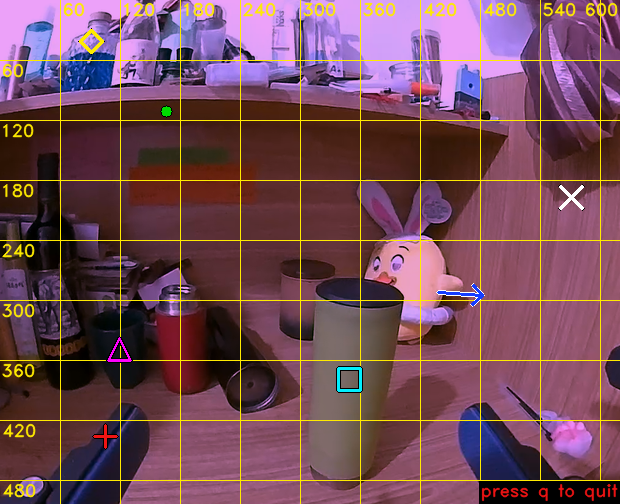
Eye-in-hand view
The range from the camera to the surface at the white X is 372 mm.
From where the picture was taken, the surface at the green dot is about 425 mm away.
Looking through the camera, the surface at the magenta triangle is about 389 mm away.
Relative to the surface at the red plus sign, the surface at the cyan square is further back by 178 mm.
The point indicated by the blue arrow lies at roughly 536 mm from the camera.
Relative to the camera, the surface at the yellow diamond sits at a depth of 328 mm.
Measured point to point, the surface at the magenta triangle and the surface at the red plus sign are 362 mm apart.
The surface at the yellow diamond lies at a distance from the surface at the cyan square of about 447 mm.
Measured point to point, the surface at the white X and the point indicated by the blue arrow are 220 mm apart.
